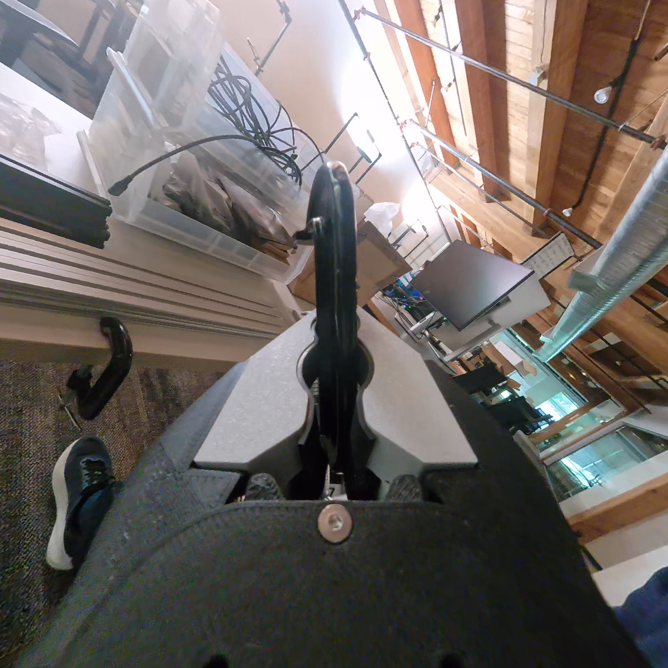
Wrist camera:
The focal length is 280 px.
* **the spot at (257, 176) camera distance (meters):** 0.51
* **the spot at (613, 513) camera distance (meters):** 4.34
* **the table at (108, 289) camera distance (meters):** 0.35
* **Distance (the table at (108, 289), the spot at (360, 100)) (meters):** 5.76
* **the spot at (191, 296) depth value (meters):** 0.46
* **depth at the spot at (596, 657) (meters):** 0.04
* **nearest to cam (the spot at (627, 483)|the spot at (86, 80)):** spot at (86, 80)
